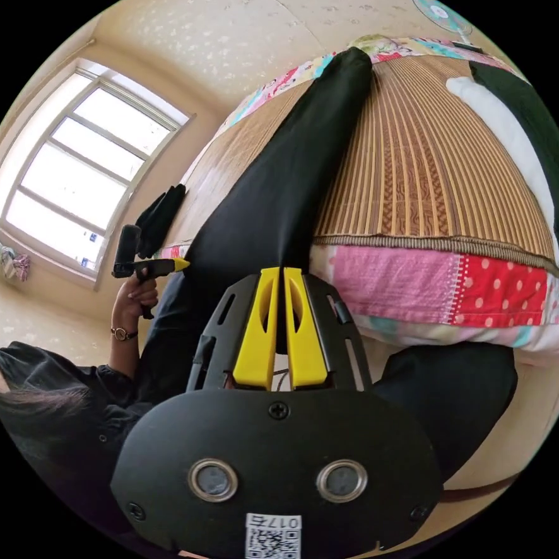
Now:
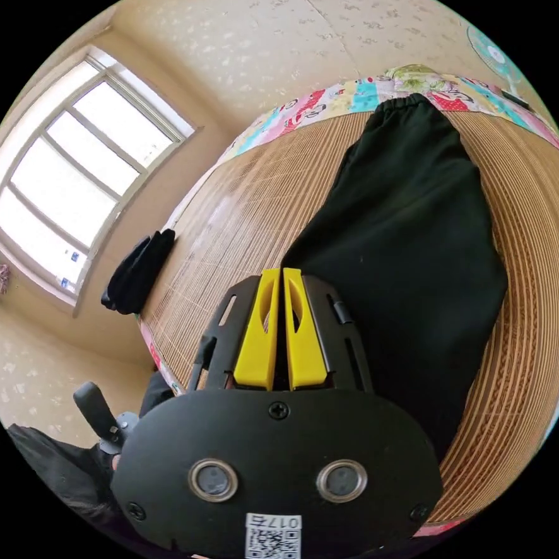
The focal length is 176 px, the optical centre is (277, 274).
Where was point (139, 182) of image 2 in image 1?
[145, 168]
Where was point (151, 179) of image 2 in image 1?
[155, 164]
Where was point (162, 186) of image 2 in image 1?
[166, 168]
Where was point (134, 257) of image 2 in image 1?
[150, 208]
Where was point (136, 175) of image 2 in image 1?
[141, 162]
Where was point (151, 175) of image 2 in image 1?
[154, 161]
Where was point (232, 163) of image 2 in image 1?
[225, 133]
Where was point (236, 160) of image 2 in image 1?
[228, 130]
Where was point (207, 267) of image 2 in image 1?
[209, 187]
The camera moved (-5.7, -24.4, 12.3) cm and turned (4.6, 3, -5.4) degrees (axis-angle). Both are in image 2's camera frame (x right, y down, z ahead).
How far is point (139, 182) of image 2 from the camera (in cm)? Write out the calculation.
Same point in image 1: (145, 168)
Lens distortion: too large to triangulate
Depth ≈ 104.3 cm
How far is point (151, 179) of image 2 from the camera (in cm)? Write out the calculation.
Same point in image 1: (155, 164)
Lens distortion: too large to triangulate
Depth ≈ 105.0 cm
